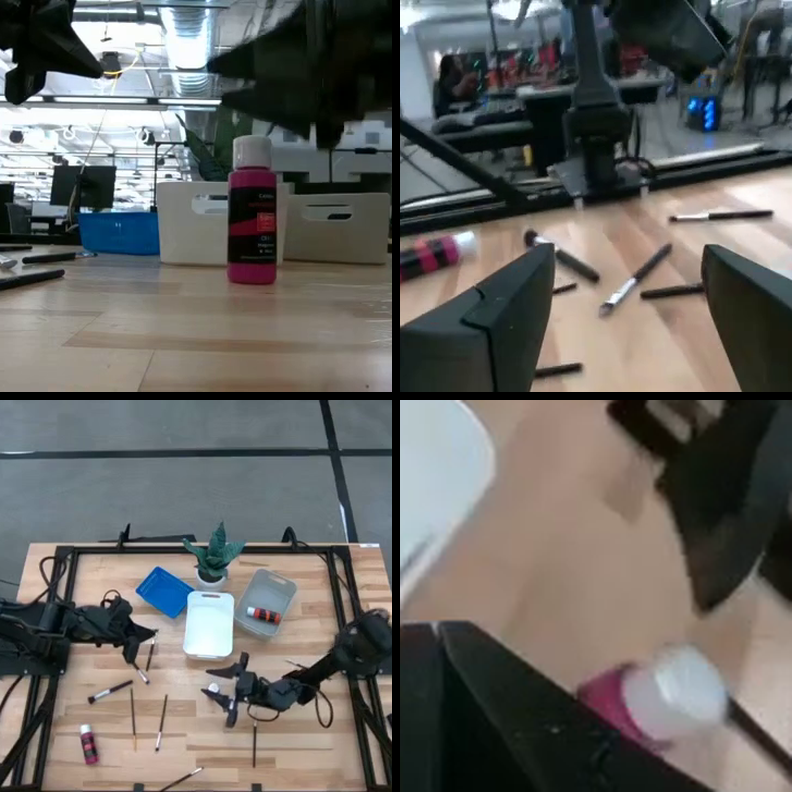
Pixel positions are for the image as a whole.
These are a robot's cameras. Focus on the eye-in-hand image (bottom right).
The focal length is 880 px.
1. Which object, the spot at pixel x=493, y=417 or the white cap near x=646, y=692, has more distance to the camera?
That's the spot at pixel x=493, y=417.
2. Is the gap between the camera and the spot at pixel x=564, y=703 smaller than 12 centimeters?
yes
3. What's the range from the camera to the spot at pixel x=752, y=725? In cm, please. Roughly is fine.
I'd estimate 49 centimeters.
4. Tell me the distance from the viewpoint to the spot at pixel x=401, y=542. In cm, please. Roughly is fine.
I'd estimate 35 centimeters.
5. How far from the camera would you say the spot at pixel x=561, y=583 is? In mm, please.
Roughly 446 millimeters.
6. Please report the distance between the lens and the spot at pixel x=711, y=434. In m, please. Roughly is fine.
Roughly 0.31 meters from the viewpoint.
